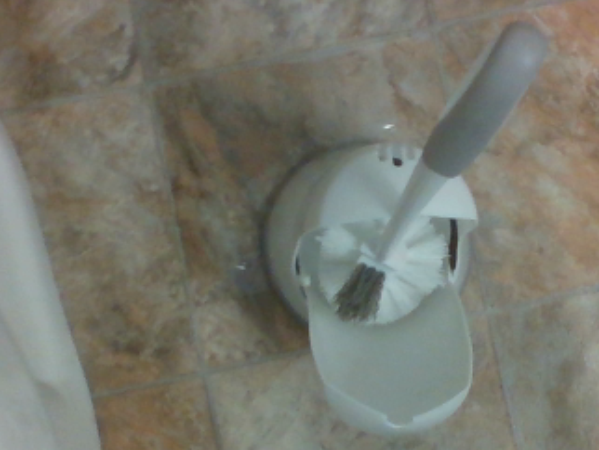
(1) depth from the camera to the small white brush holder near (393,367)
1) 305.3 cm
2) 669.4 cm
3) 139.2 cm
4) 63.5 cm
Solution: 4) 63.5 cm
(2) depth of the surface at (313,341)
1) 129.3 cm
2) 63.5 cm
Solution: 2) 63.5 cm
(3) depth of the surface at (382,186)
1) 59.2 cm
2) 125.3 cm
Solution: 1) 59.2 cm
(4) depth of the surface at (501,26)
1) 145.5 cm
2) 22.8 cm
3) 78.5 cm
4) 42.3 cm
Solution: 3) 78.5 cm
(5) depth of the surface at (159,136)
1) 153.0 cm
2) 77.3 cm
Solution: 2) 77.3 cm
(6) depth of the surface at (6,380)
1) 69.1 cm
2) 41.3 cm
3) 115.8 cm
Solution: 2) 41.3 cm
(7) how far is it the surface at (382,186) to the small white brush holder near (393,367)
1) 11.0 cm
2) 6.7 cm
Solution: 1) 11.0 cm
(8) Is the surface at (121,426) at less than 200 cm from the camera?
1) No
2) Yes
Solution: 2) Yes
